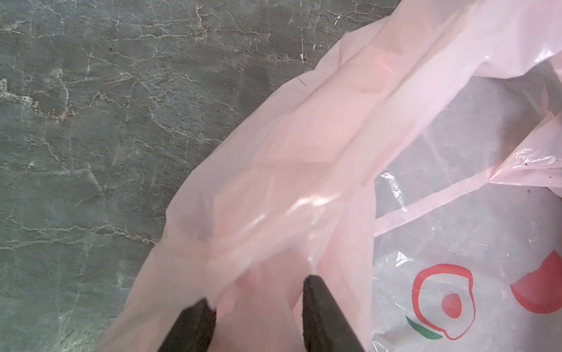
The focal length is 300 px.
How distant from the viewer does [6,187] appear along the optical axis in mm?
137

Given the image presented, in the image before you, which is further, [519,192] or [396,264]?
[519,192]

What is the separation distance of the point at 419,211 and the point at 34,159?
0.759ft

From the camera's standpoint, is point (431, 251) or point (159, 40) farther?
point (431, 251)

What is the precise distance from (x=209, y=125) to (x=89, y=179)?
6.8 centimetres

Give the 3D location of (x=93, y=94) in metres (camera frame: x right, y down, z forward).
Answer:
(-0.104, -0.042, 0.153)

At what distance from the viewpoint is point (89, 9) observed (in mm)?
155

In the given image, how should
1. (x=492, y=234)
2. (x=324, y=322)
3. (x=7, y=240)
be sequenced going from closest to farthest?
(x=324, y=322) < (x=7, y=240) < (x=492, y=234)

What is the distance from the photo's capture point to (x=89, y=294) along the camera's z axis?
0.146 meters

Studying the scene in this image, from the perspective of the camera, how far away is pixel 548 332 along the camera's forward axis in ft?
0.765

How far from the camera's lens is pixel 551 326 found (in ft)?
0.770

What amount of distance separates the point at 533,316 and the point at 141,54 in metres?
0.307

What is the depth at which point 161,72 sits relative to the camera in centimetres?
16.6

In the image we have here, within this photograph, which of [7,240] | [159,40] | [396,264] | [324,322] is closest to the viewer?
[324,322]

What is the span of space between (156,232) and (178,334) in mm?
96

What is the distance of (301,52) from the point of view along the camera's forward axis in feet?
0.651

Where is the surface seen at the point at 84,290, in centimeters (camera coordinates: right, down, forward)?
(-9.5, 5.1, 14.6)

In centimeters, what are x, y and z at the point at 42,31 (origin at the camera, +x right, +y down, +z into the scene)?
(-13.1, -7.3, 14.6)

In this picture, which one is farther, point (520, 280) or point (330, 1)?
point (520, 280)

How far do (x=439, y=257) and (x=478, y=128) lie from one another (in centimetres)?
10.1

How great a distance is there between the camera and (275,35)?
19.3cm

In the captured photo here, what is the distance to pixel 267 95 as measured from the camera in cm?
18.7

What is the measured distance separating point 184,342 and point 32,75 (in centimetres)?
15.6
